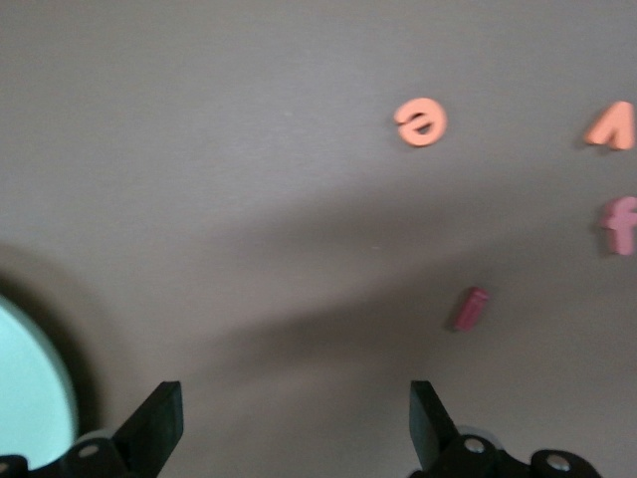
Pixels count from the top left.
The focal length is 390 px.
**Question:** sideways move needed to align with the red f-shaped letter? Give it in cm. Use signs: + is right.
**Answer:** +18.0

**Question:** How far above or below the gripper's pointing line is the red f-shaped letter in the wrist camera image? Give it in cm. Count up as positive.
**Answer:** +6.8

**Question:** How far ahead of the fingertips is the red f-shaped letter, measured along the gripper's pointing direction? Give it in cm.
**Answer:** 6.0

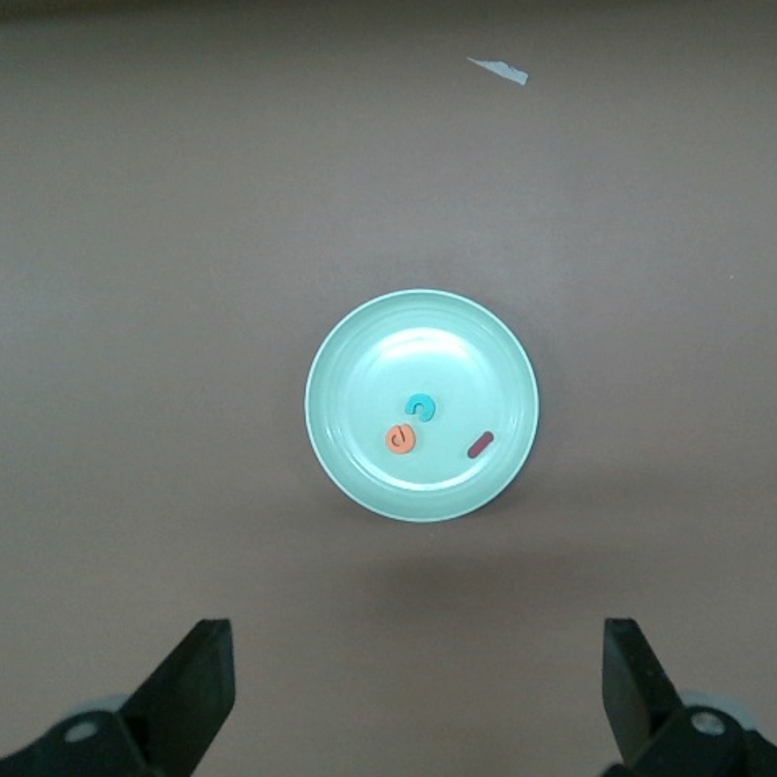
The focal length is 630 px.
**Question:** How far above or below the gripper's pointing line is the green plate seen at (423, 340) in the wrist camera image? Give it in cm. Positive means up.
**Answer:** +7.6

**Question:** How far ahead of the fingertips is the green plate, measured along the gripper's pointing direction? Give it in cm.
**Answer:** 38.9

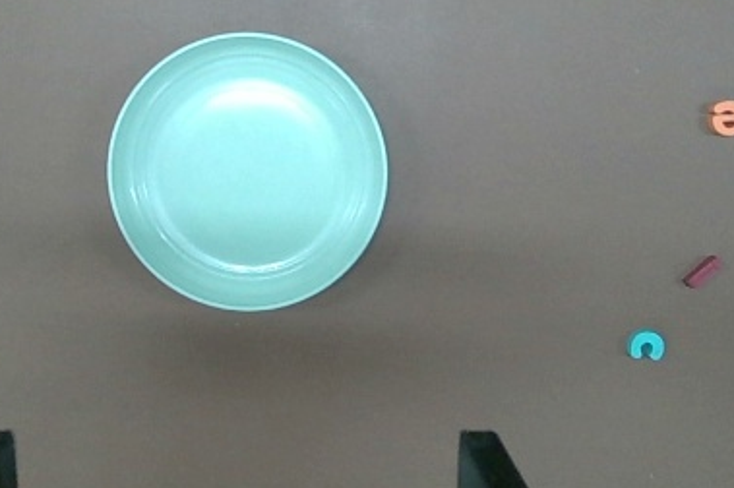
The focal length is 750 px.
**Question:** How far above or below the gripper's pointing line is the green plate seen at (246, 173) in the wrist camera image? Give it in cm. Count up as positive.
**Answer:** +2.1

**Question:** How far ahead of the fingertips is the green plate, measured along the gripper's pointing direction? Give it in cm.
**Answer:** 38.6

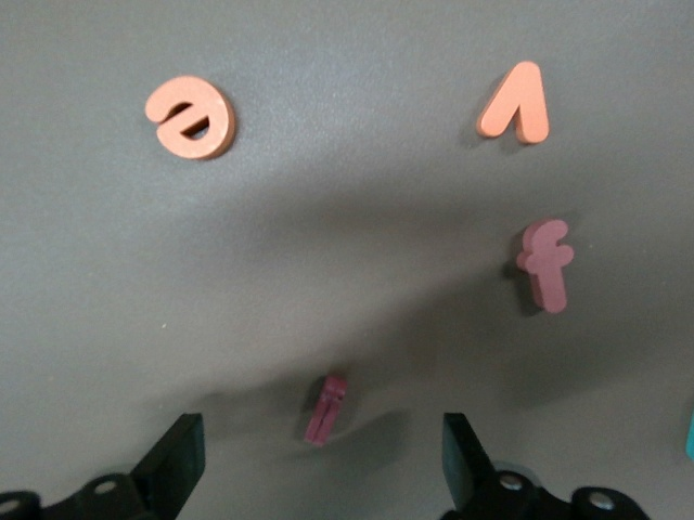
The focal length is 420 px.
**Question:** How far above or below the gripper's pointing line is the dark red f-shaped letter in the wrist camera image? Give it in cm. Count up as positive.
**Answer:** +6.4

